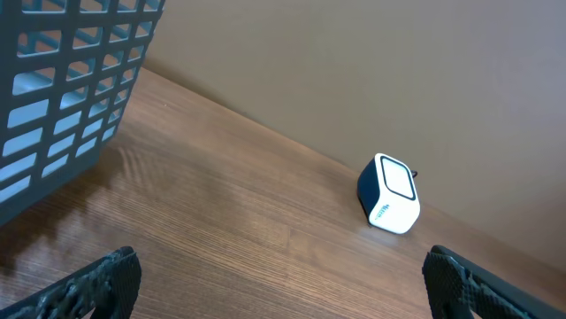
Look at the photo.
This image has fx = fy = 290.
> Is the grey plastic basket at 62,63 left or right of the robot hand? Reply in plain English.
Measured against the claw, the grey plastic basket at 62,63 lies left.
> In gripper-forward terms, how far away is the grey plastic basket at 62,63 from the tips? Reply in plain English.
Moving straight along its axis, the tool tip reaches the level of the grey plastic basket at 62,63 after 4 in.
